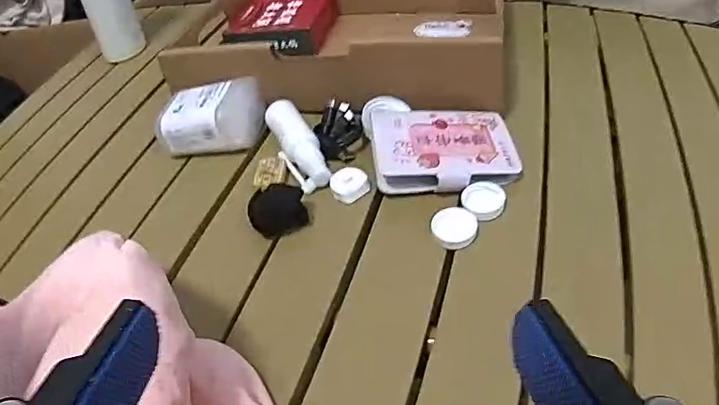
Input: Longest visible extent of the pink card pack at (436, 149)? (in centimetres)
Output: I'd put the pink card pack at (436, 149) at 11cm.
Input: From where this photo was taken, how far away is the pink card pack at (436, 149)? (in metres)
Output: The depth is 0.36m.
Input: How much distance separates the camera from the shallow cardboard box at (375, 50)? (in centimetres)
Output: 40cm, roughly.
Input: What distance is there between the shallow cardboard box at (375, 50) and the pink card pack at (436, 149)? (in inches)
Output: approx 4in
